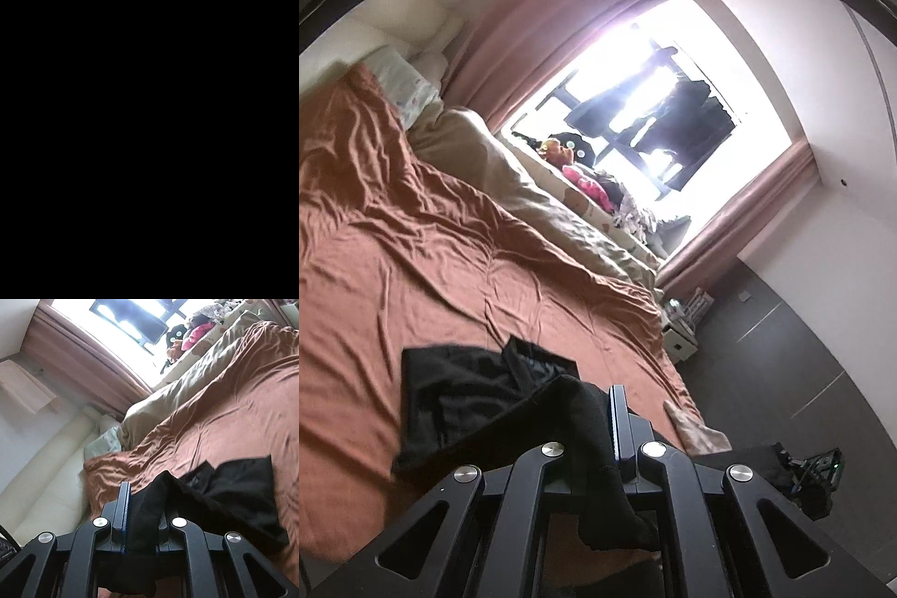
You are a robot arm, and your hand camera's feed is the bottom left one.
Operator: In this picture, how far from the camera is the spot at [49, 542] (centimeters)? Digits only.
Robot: 6.0
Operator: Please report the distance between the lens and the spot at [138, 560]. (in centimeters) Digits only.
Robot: 7.4
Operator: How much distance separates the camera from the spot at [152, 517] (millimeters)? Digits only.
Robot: 87
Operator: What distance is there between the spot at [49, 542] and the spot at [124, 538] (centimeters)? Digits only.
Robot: 3.3
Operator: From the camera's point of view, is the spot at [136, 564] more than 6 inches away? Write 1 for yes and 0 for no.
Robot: 0
